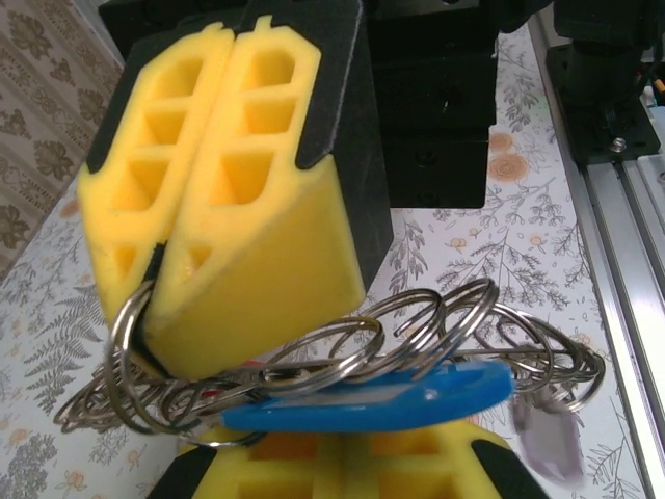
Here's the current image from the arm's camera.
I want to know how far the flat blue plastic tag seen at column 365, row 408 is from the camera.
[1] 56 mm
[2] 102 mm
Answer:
[1] 56 mm
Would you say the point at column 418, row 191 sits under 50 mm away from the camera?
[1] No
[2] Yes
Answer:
[1] No
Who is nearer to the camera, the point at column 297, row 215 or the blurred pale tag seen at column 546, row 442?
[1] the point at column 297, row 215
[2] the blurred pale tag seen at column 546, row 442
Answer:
[1] the point at column 297, row 215
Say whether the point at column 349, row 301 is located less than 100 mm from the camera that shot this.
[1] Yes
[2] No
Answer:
[1] Yes
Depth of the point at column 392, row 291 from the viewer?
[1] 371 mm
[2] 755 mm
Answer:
[1] 371 mm
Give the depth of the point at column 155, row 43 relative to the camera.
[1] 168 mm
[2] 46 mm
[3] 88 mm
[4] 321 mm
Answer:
[3] 88 mm
